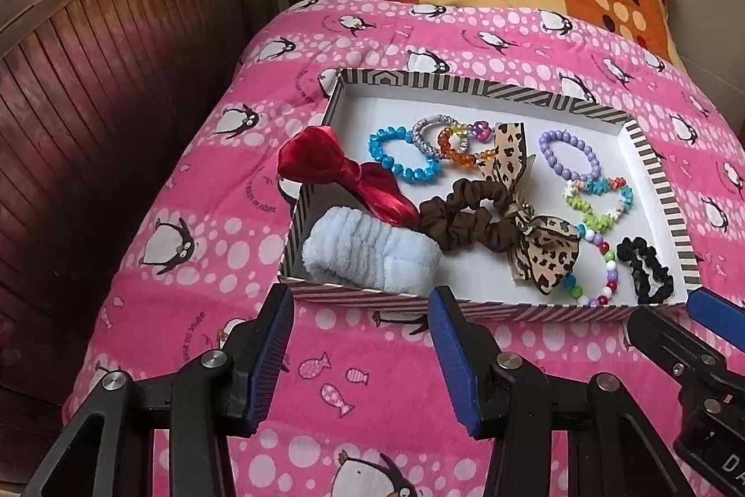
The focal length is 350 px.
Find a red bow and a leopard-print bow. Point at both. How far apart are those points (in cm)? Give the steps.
Red bow: pixel (340, 175), depth ~ 24.0 cm
Leopard-print bow: pixel (544, 255), depth ~ 21.4 cm
Difference across the image ~ 15.1 cm
Depth difference = 24.0 - 21.4 = 2.6 cm
Straight-line distance = sqrt(difference across the image**2 + depth difference**2) = sqrt(15.1**2 + 2.6**2) = 15.3 cm
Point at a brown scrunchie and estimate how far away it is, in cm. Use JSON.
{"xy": [465, 220], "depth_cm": 23.7}
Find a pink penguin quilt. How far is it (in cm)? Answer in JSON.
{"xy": [364, 407], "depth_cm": 18.7}
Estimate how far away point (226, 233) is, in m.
0.26
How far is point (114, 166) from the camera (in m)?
0.35
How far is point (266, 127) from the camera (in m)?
0.32
